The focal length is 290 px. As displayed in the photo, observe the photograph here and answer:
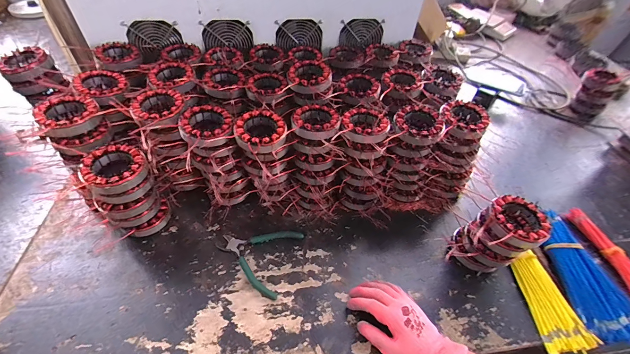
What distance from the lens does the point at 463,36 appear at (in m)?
1.217

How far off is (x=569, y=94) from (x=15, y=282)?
4.569ft

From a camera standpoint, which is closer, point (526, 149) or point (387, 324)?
point (387, 324)

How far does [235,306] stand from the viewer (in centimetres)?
46.1

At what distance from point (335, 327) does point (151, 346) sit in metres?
0.267

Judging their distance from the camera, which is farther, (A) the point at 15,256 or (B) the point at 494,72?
(B) the point at 494,72

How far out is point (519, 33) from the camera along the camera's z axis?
1.244 meters

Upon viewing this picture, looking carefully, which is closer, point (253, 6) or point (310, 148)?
point (310, 148)

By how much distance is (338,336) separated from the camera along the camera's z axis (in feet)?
1.438

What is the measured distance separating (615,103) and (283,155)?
1088mm

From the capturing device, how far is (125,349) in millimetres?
408

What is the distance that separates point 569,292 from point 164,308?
0.663 meters

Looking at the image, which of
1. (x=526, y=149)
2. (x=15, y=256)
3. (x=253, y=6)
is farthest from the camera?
(x=526, y=149)

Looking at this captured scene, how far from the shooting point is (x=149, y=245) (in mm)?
521

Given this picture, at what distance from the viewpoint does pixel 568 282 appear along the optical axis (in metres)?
0.498

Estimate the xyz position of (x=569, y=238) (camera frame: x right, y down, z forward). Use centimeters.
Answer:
(47.9, 11.5, 54.6)

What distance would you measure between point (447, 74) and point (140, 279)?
72.7cm

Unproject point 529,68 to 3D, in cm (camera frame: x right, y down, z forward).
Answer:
(76.9, -39.0, 104.1)

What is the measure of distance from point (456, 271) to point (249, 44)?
664 millimetres

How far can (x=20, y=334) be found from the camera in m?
0.410

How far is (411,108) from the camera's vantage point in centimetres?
53.9

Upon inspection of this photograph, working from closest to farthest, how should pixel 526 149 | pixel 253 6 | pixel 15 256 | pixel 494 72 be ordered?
pixel 15 256 → pixel 253 6 → pixel 526 149 → pixel 494 72

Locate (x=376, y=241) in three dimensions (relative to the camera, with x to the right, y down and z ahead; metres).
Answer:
(0.118, 0.125, 0.557)
